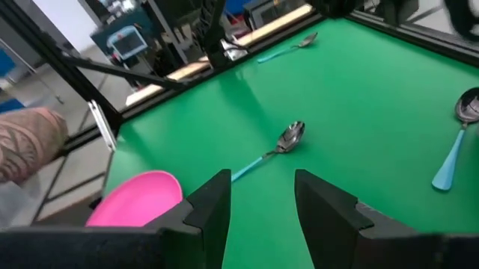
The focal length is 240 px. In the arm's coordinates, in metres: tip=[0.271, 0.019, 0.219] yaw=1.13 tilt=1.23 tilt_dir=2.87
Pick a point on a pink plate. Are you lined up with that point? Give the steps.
Pink plate: at (148, 194)
Spot straight below the gripper: below the image
Offset right in the image ≈ -0.300 m
Offset up in the image ≈ 0.197 m
Image right, in the arm's axes = (cos(yaw), sin(yaw)) = (cos(1.13), sin(1.13)) = (0.427, 0.904)
Image up, in the arm's axes = (-sin(yaw), cos(yaw)) = (-0.904, 0.427)
Move = offset right · image right + offset up · image up = -0.300 · (0.427, 0.904) + 0.197 · (-0.904, 0.427) = (-0.306, -0.187) m
New position = tip + move = (0.271, 0.019) + (-0.306, -0.187) = (-0.035, -0.168) m
Distance to move = √((-0.306)² + (-0.187)²) = 0.359 m
Lined up (within 0.02 m)? 0.359 ≥ 0.02, so no
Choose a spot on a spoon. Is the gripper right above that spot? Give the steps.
Spoon: at (292, 135)
Spot straight below the gripper: below the image
Offset right in the image ≈ -0.011 m
Offset up in the image ≈ 0.230 m
Image right, in the arm's axes = (cos(yaw), sin(yaw)) = (cos(1.13), sin(1.13)) = (0.427, 0.904)
Image up, in the arm's axes = (-sin(yaw), cos(yaw)) = (-0.904, 0.427)
Move = offset right · image right + offset up · image up = -0.011 · (0.427, 0.904) + 0.230 · (-0.904, 0.427) = (-0.213, 0.088) m
New position = tip + move = (0.271, 0.019) + (-0.213, 0.088) = (0.058, 0.107) m
Distance to move = √((-0.213)² + 0.088²) = 0.230 m
Lined up (within 0.02 m)? 0.230 ≥ 0.02, so no
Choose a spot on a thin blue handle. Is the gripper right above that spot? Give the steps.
Thin blue handle: at (238, 174)
Spot straight below the gripper: below the image
Offset right in the image ≈ -0.118 m
Offset up in the image ≈ 0.195 m
Image right, in the arm's axes = (cos(yaw), sin(yaw)) = (cos(1.13), sin(1.13)) = (0.427, 0.904)
Image up, in the arm's axes = (-sin(yaw), cos(yaw)) = (-0.904, 0.427)
Move = offset right · image right + offset up · image up = -0.118 · (0.427, 0.904) + 0.195 · (-0.904, 0.427) = (-0.227, -0.023) m
New position = tip + move = (0.271, 0.019) + (-0.227, -0.023) = (0.044, -0.004) m
Distance to move = √((-0.227)² + (-0.023)²) = 0.228 m
Lined up (within 0.02 m)? 0.228 ≥ 0.02, so no
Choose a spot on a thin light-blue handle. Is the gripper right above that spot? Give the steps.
Thin light-blue handle: at (444, 175)
Spot straight below the gripper: below the image
Offset right in the image ≈ 0.152 m
Offset up in the image ≈ 0.115 m
Image right, in the arm's axes = (cos(yaw), sin(yaw)) = (cos(1.13), sin(1.13)) = (0.427, 0.904)
Image up, in the arm's axes = (-sin(yaw), cos(yaw)) = (-0.904, 0.427)
Move = offset right · image right + offset up · image up = 0.152 · (0.427, 0.904) + 0.115 · (-0.904, 0.427) = (-0.039, 0.187) m
New position = tip + move = (0.271, 0.019) + (-0.039, 0.187) = (0.232, 0.206) m
Distance to move = √((-0.039)² + 0.187²) = 0.191 m
Lined up (within 0.02 m)? 0.191 ≥ 0.02, so no
